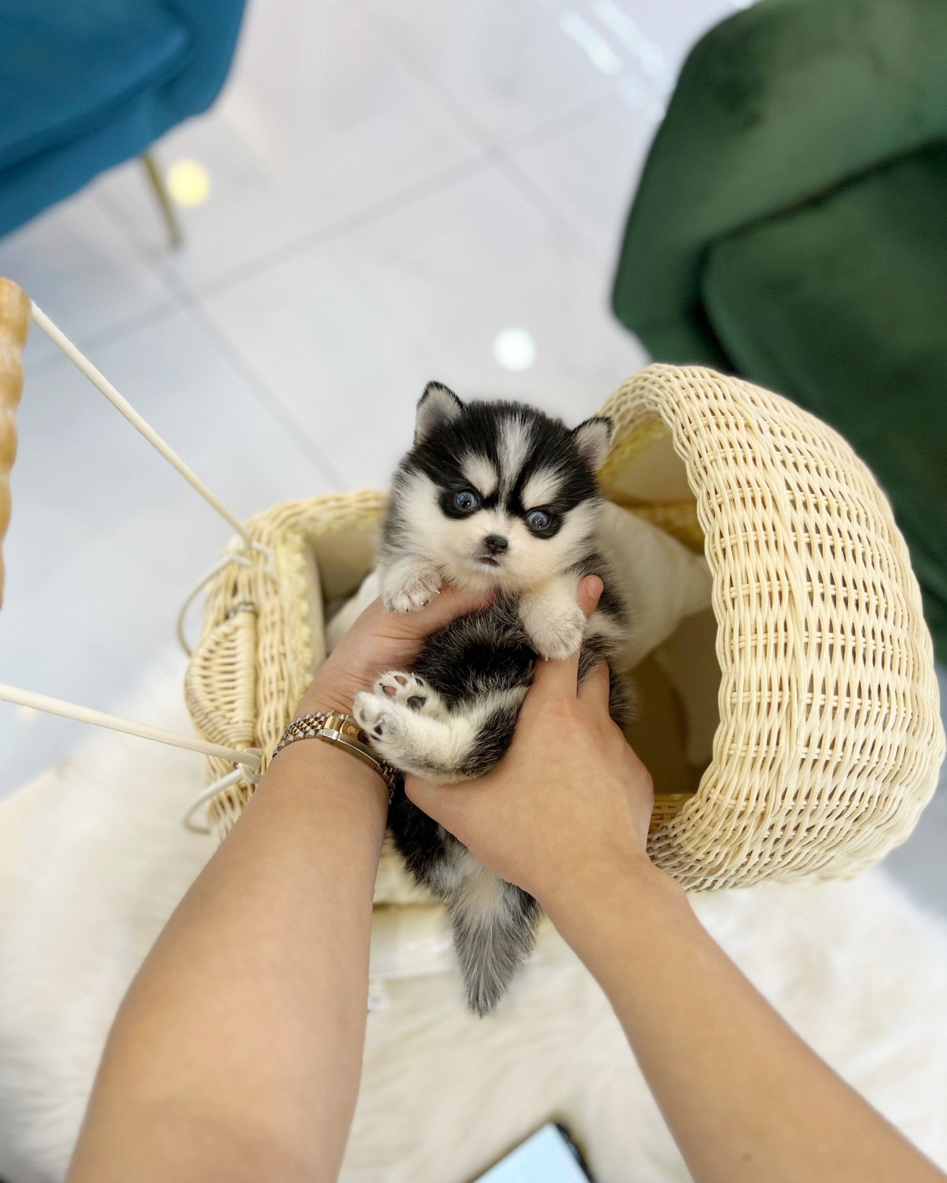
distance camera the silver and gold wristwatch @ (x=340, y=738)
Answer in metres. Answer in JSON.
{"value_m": 0.546}

